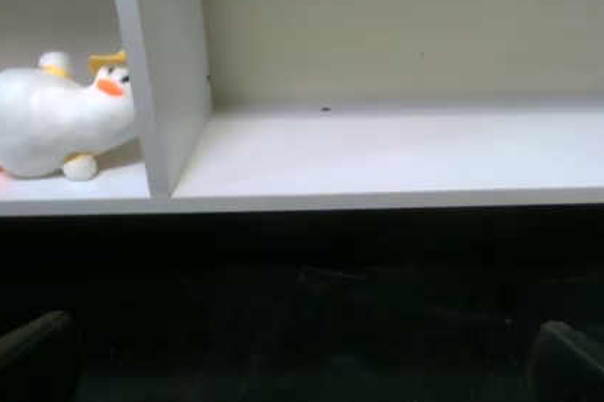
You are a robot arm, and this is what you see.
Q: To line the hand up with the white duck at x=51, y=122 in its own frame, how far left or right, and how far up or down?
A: You'd move 17.5 cm left and 4.4 cm down.
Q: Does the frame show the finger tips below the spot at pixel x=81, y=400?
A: No.
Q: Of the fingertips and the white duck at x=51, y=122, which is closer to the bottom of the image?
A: The fingertips are nearer the bottom of the image than the white duck at x=51, y=122.
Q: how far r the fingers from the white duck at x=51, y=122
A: The white duck at x=51, y=122 is 28.6 cm away.
